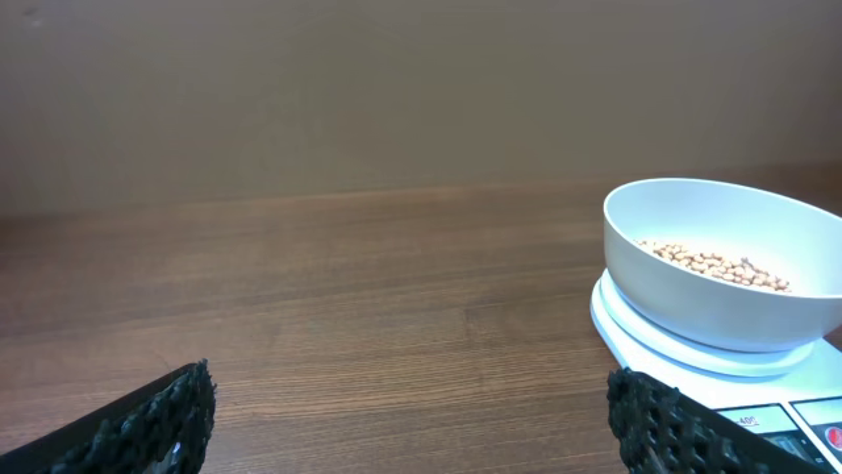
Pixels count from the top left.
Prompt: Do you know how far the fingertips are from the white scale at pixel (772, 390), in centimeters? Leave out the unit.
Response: 29

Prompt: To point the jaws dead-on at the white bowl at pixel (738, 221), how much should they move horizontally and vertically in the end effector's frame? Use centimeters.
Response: right by 27 and down by 7

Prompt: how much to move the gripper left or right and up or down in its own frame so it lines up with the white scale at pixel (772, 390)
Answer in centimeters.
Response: right by 23 and down by 13

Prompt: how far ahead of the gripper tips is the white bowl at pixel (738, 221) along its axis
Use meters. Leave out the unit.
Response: 0.25

